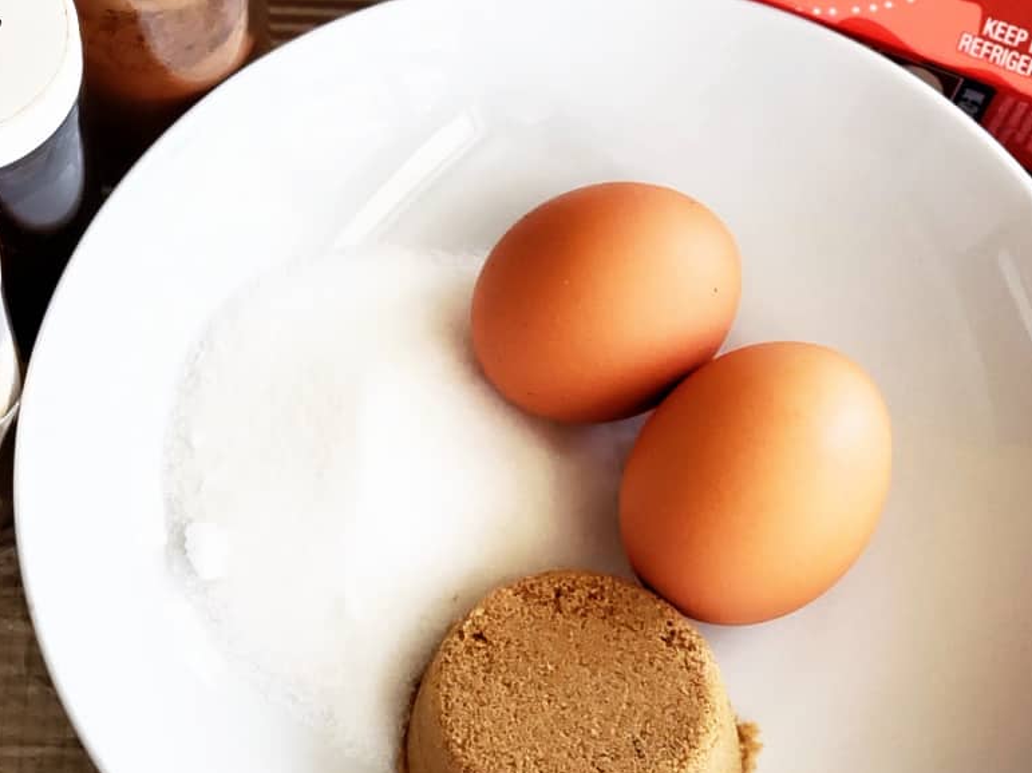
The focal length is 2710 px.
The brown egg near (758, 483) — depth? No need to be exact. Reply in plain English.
Close to 49 cm.

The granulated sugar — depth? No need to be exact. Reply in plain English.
Close to 53 cm.

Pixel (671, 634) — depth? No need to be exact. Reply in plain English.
Close to 50 cm.

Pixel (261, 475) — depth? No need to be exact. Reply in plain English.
Close to 53 cm.

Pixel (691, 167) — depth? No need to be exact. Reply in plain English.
Close to 56 cm.

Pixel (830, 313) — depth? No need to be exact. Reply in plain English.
Close to 54 cm.

